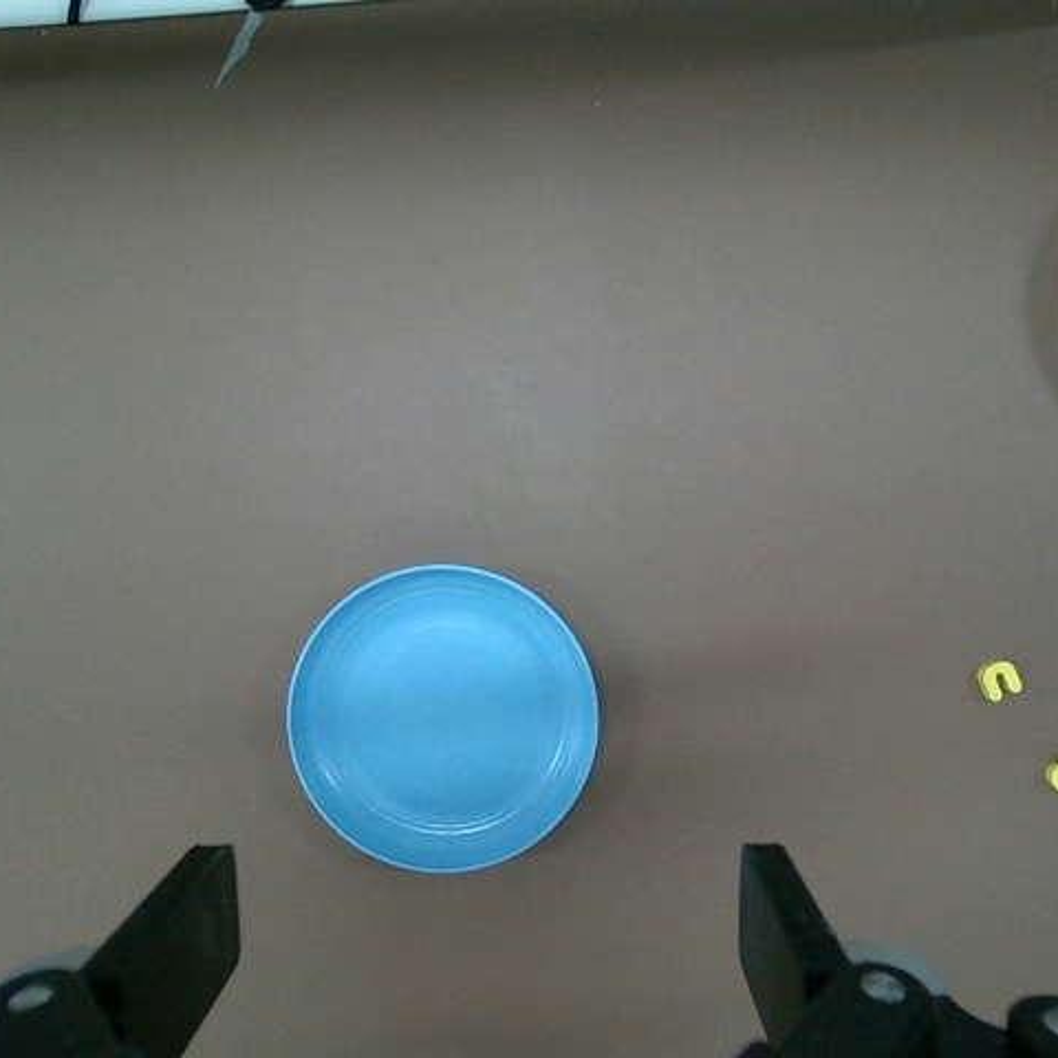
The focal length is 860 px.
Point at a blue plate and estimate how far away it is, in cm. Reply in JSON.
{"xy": [441, 695], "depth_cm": 56.2}
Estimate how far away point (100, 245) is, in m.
0.554
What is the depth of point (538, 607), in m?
0.543
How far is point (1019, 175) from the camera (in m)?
0.561
